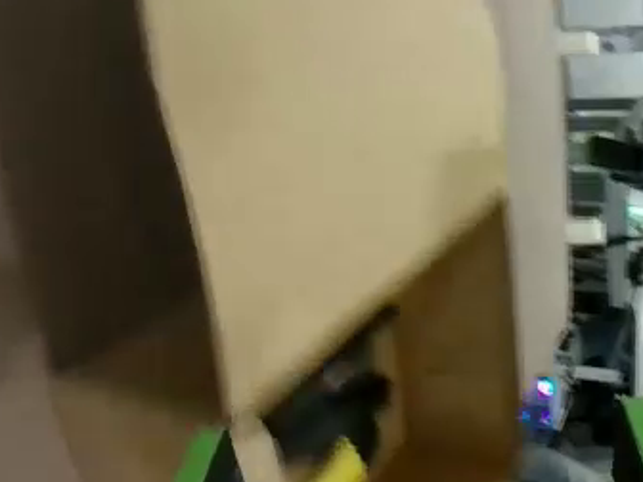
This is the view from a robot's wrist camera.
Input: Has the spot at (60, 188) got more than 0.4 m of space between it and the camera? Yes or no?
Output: no
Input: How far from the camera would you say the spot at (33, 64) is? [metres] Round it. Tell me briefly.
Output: The depth of the spot at (33, 64) is 0.21 m.
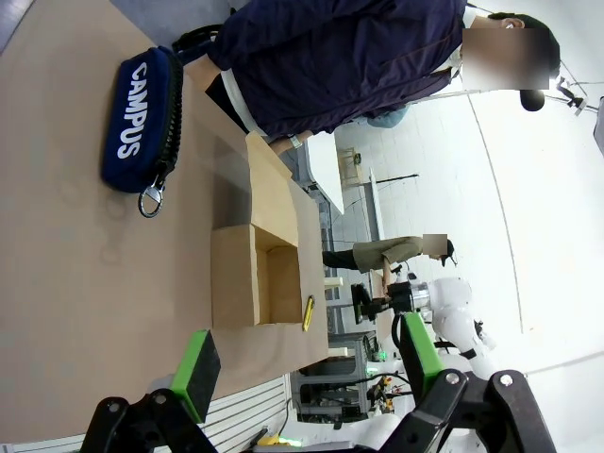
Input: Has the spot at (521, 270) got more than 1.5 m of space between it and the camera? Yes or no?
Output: yes
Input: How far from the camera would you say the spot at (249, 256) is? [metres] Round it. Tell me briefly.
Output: The depth of the spot at (249, 256) is 0.59 m.
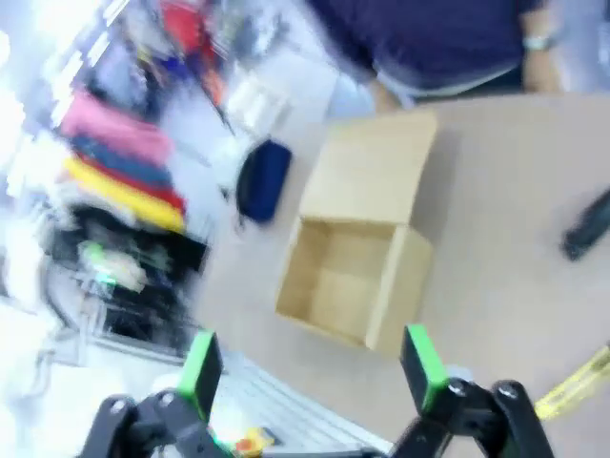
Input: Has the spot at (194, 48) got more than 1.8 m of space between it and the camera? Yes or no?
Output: yes
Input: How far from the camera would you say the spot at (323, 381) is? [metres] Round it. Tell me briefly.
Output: The depth of the spot at (323, 381) is 0.59 m.
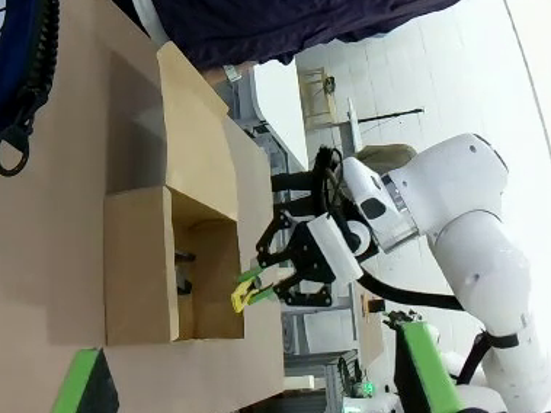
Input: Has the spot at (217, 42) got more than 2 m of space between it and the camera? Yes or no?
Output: no
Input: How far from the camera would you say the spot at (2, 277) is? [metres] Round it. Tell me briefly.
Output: The depth of the spot at (2, 277) is 0.43 m.
